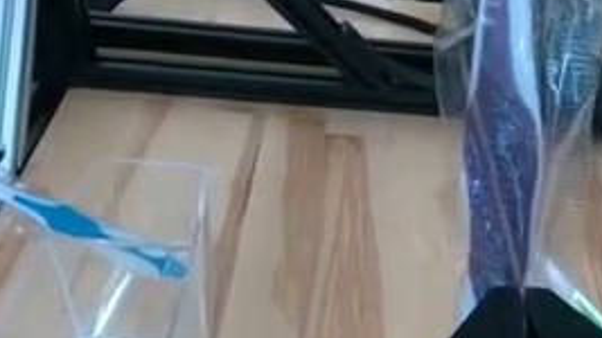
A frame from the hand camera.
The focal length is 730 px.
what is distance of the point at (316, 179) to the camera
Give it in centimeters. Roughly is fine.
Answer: 51 centimeters
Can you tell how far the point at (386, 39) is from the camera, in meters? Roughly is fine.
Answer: 0.61 meters
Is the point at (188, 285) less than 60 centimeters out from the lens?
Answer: yes
